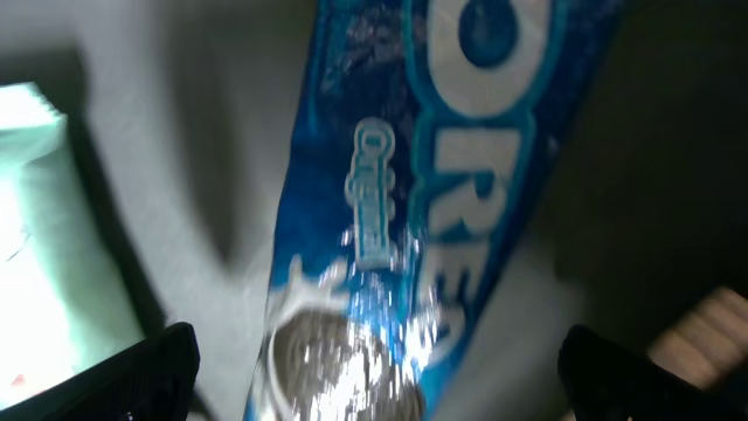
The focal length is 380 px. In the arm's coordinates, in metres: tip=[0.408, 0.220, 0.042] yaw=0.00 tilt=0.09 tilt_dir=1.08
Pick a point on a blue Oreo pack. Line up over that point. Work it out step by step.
Blue Oreo pack: at (448, 80)
Going straight down, the gripper lands at: (373, 345)
Offset right in the picture ≈ 0.014 m
Offset up in the picture ≈ 0.063 m
Picture right, in the arm's axes = (cos(yaw), sin(yaw)) = (cos(0.00), sin(0.00)) = (1.000, 0.000)
Picture up, in the arm's axes = (-sin(yaw), cos(yaw)) = (0.000, 1.000)
Move = offset right × picture right + offset up × picture up = 0.014 × (1.000, 0.000) + 0.063 × (0.000, 1.000) = (0.014, 0.063) m
Goal = tip + move = (0.408, 0.220) + (0.014, 0.063) = (0.422, 0.283) m
Length of the move = √(0.014² + 0.063²) = 0.065 m
Lined up already (within 0.02 m)? 0.065 ≥ 0.02, so no
